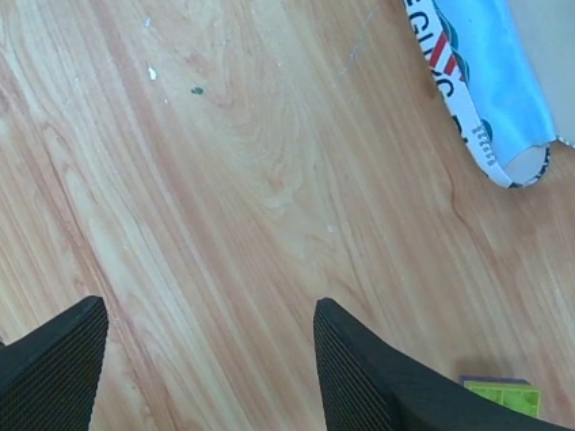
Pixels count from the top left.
**Question:** At what distance from the camera does the point at (289, 125) appear (cm)? Roughly is fine.
**Answer:** Roughly 30 centimetres from the viewpoint.

**Question:** At what distance from the camera does the point at (11, 278) appear (cm)? Roughly is fine.
**Answer:** Roughly 30 centimetres from the viewpoint.

**Question:** At what distance from the camera does the point at (384, 134) appear (cm)? Roughly is fine.
**Answer:** Roughly 30 centimetres from the viewpoint.

